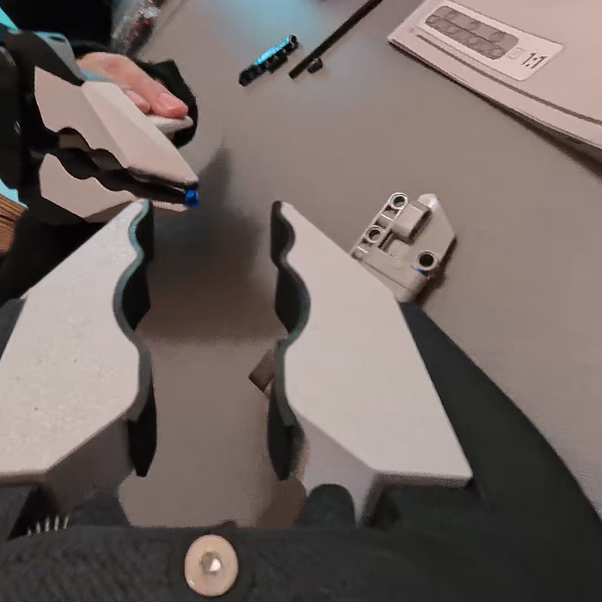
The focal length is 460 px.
depth of point (179, 233):
12.4 in
range offset point (156, 276) behind point (326, 423):
9.4 in
camera-to-point (571, 53) distance:
6.9 in
point (466, 3) observed depth:
8.7 in
camera depth of point (502, 141):
7.2 in
